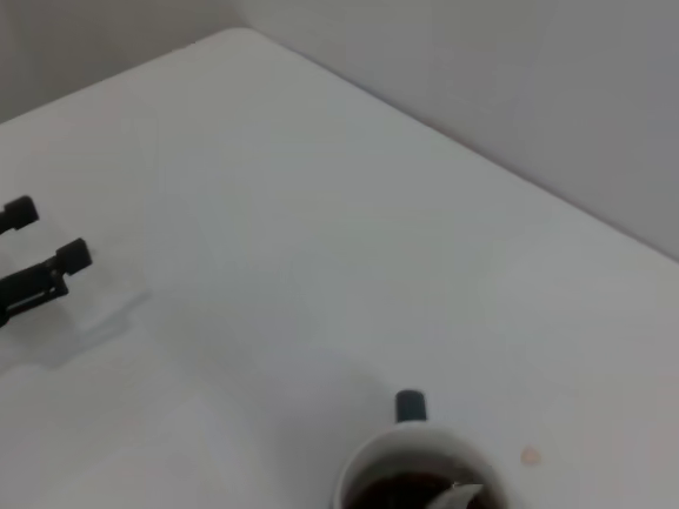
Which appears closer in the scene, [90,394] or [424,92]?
[90,394]

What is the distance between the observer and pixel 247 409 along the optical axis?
17.53 inches

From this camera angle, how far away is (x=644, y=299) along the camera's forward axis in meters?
0.502

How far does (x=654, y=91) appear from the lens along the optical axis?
0.448 meters

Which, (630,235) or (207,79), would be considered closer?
(630,235)

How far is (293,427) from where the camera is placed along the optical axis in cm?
43.5

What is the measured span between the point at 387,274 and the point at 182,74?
0.347 meters

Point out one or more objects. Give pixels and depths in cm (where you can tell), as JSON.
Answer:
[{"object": "spoon", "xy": [459, 507]}, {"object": "cup", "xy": [371, 488], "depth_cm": 35.5}]

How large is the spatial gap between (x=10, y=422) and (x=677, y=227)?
460mm

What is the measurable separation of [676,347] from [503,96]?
0.713ft

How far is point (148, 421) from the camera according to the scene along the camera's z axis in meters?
0.442

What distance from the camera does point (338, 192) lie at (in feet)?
1.945

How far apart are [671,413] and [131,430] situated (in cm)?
33.0

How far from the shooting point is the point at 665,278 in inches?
20.29

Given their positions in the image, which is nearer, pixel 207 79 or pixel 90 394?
pixel 90 394

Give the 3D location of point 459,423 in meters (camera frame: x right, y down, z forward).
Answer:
(0.073, 0.103, 0.434)

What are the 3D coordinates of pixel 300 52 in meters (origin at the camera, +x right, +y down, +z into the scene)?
(-0.040, -0.207, 0.735)

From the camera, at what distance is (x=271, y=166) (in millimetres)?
620
